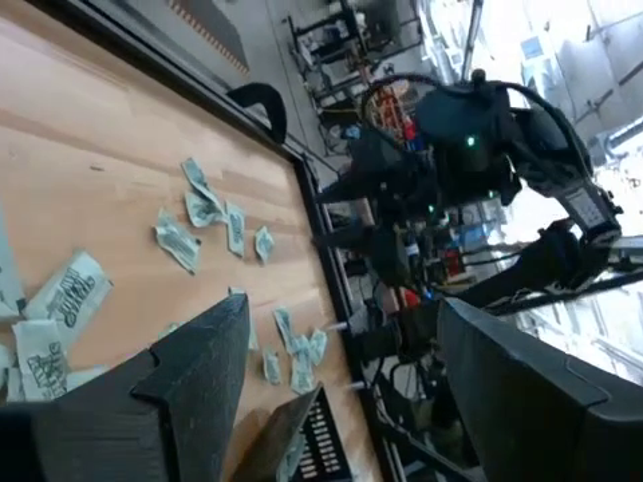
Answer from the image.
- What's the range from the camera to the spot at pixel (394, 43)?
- Roughly 4.13 m.
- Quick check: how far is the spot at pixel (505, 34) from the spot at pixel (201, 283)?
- About 4.32 m apart.
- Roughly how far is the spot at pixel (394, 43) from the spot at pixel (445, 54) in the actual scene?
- My estimate is 0.49 m.
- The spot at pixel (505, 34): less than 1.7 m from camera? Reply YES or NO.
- NO
